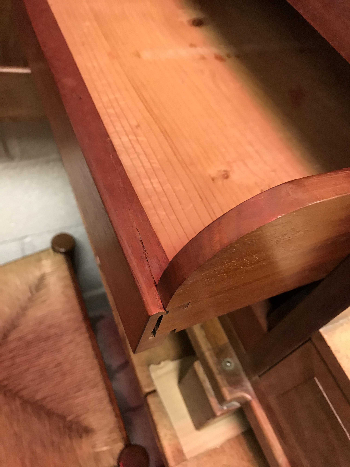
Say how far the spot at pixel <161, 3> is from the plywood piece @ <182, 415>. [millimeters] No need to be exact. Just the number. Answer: 599
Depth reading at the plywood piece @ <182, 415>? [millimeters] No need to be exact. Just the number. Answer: 701
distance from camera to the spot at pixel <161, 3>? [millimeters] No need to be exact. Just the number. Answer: 507
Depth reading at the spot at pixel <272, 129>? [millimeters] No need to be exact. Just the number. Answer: 440
